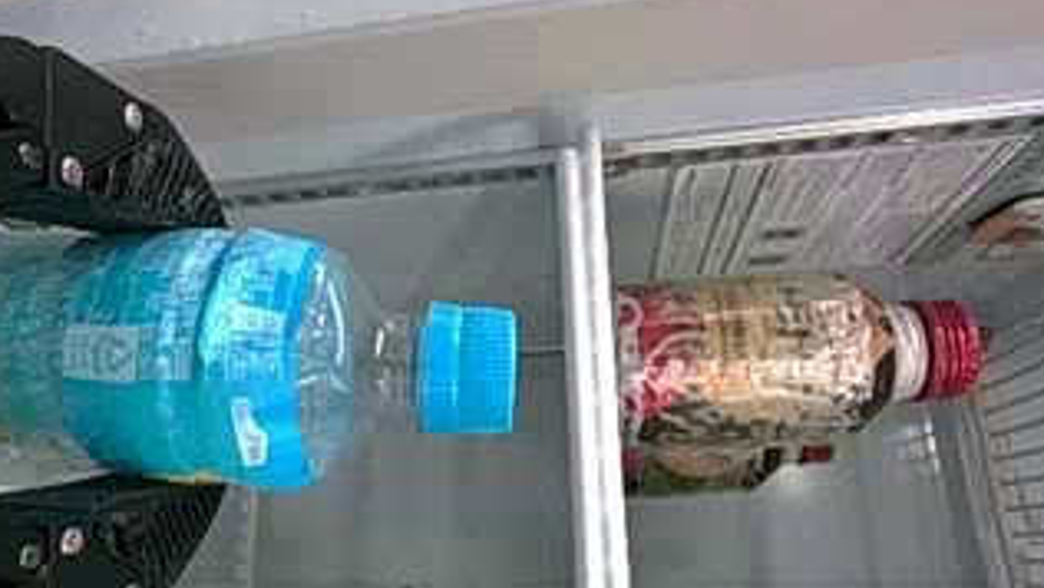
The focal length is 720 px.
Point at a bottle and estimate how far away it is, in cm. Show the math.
Location: (189, 355)
Edges: (185, 479), (188, 231)
Size in the image = √((188 - 185)² + (479 - 231)²) = 248 px
Actual size ≈ 5.4 cm
Depth = focal length × actual size / size in the image = 720 × 5.4 / 248 = 15.7 cm
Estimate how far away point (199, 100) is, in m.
0.27
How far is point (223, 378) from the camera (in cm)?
14.6
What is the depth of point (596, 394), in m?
0.23
